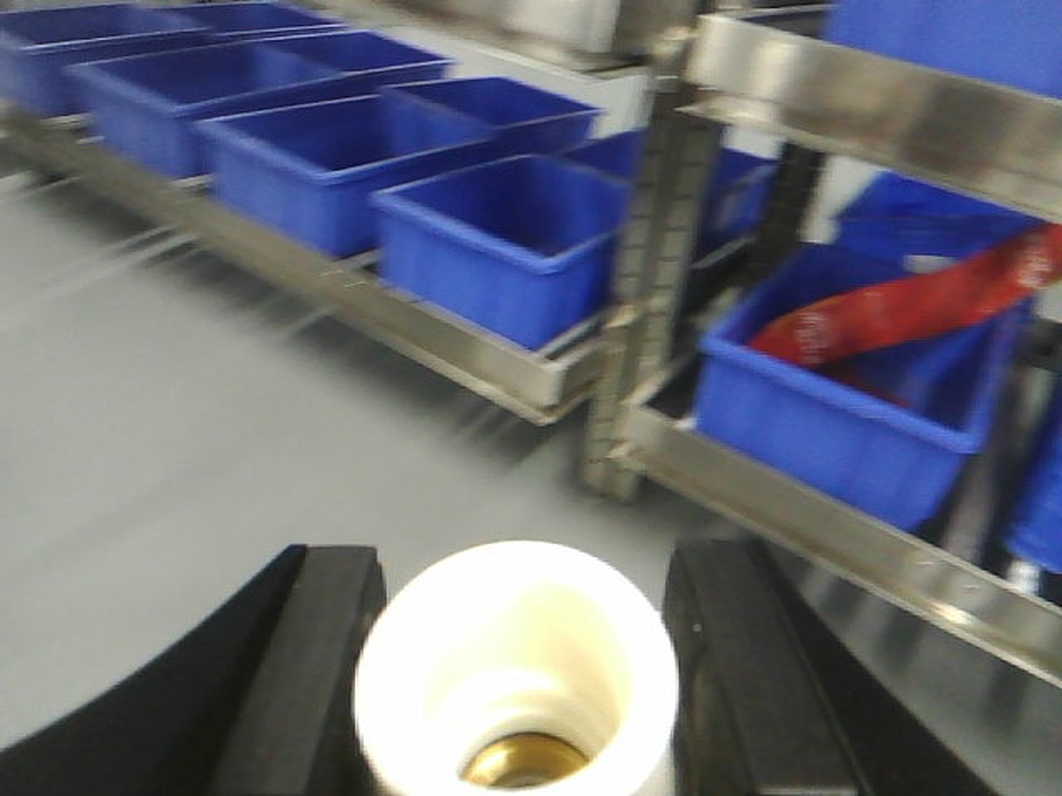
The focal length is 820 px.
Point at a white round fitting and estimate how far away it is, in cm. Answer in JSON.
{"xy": [518, 639], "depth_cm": 11.7}
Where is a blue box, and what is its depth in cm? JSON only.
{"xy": [503, 266], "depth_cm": 119.1}
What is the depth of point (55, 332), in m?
1.76
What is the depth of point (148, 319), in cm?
183.1
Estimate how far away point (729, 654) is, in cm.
9.5
